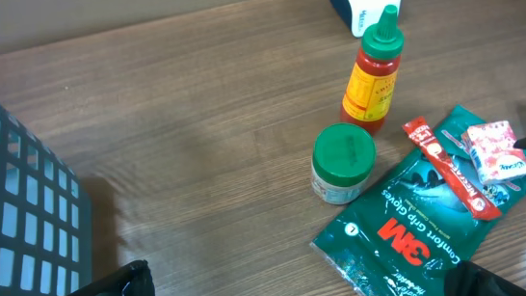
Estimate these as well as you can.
Input: In image terms, is the needed movement of the green pouch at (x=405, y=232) to the left or to the right to align it with the gripper?
Output: left
Input: Considering only the image's vertical axis, to reach the green pouch, which way does the bottle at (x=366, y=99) need to move?
Output: down
Input: keeping the gripper still, which horizontal direction in the frame should the green lid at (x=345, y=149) go to line up with it?
Output: left
Input: gripper close to the bottle: should it move right or left to line up?
Output: right
Input: If the gripper travels 65cm the way it's pointing, do its fingertips stop short of the point level with the bottle?
Output: no
